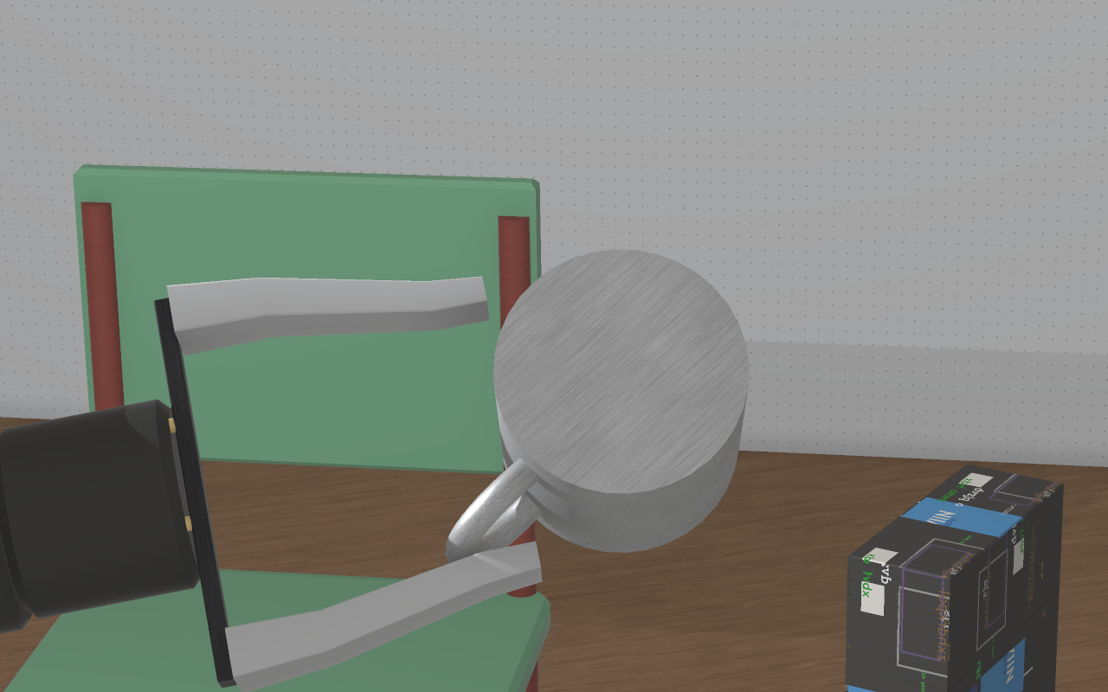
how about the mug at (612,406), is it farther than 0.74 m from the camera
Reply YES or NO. YES.
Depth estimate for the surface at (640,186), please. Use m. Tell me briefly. Depth: 4.34 m.
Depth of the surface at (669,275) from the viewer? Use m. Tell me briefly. Roughly 1.03 m from the viewpoint.
